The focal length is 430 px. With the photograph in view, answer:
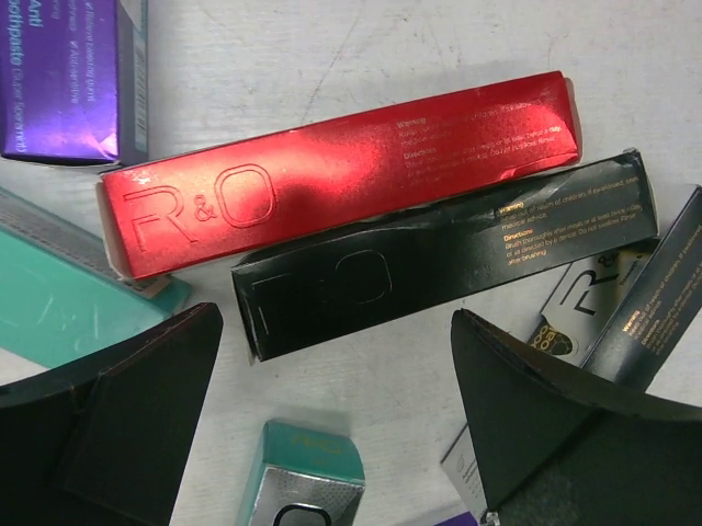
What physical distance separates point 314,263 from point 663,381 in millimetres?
237

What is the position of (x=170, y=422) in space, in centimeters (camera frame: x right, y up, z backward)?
(-4.6, -4.0, -11.1)

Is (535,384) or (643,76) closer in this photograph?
(535,384)

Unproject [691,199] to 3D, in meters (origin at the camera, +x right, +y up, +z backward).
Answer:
(0.154, 0.031, -0.191)

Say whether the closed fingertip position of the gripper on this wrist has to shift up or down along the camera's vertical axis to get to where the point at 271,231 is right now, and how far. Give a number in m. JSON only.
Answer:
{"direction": "up", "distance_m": 0.031}

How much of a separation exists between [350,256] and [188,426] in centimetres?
8.4

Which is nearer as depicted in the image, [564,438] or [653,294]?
[564,438]

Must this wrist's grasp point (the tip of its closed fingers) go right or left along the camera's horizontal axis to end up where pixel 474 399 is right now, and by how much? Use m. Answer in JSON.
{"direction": "right", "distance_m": 0.041}

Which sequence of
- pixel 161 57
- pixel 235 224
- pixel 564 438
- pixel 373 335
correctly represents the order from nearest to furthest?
pixel 564 438 → pixel 235 224 → pixel 161 57 → pixel 373 335

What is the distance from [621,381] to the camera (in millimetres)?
199

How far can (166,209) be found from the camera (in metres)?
0.158

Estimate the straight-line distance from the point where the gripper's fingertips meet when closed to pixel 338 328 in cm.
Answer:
2.7

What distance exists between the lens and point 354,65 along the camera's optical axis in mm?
205

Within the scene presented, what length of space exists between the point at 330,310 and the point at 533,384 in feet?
0.326

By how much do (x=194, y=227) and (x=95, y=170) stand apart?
67 mm

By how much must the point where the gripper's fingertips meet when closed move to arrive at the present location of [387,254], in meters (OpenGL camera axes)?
(0.021, 0.022, -0.024)

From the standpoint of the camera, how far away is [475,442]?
4.82 inches

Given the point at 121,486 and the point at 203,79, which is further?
the point at 203,79

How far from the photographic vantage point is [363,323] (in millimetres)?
176

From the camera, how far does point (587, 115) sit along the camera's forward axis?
0.229 metres

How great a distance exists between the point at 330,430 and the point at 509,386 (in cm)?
15.4

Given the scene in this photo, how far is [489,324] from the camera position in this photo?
0.125 meters

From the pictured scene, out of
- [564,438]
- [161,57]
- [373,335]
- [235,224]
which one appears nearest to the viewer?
[564,438]

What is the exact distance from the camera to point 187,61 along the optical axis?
0.634 ft

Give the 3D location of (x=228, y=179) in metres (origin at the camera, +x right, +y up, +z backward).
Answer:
(-0.044, 0.033, -0.159)

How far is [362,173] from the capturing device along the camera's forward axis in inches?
6.52

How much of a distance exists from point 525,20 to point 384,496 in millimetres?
265
